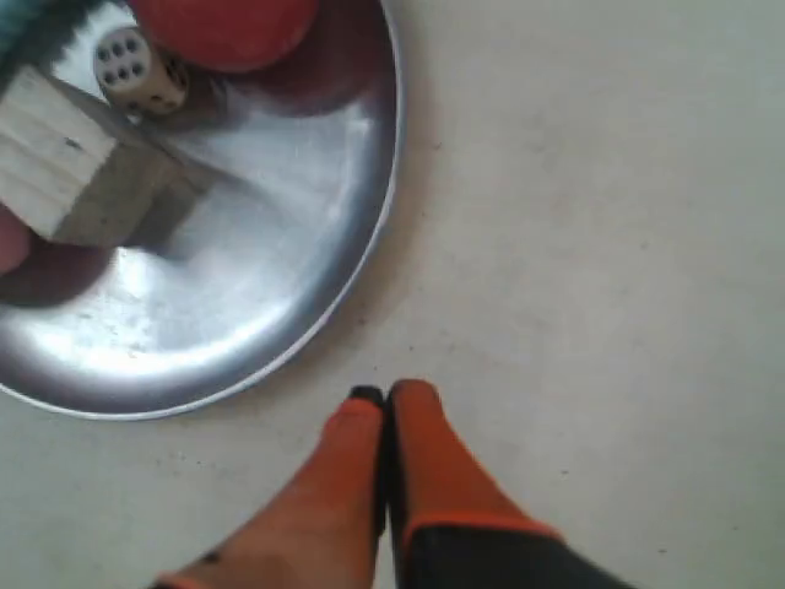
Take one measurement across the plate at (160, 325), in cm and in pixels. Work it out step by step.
True size: about 21.8 cm
Opposite edges: (60, 411), (398, 48)
Size in the image = sqrt((398 - 60)^2 + (411 - 48)^2) = 496 px
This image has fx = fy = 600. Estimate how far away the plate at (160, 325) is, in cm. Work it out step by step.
Depth = focal length * true size / size in the image = 600 * 21.8 / 496 = 26.4 cm
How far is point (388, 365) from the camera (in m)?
0.28
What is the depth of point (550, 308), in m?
0.27
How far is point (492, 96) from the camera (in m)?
0.27
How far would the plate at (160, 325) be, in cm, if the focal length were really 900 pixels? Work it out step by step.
Depth = focal length * true size / size in the image = 900 * 21.8 / 496 = 39.6 cm
